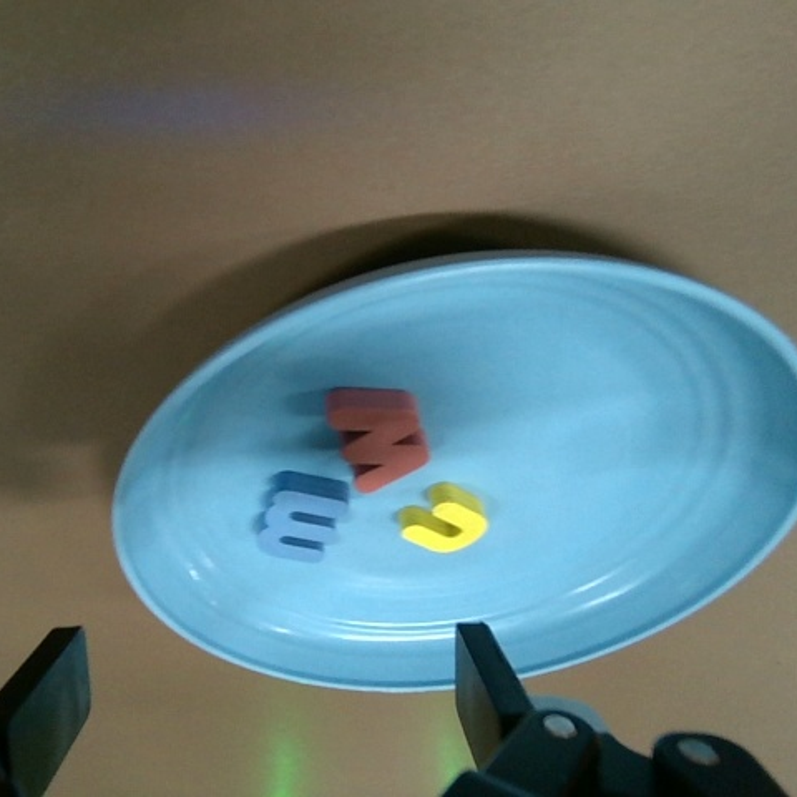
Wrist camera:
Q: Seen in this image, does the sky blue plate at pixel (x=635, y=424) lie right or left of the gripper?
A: right
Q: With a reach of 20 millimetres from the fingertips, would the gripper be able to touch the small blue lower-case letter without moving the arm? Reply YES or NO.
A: NO
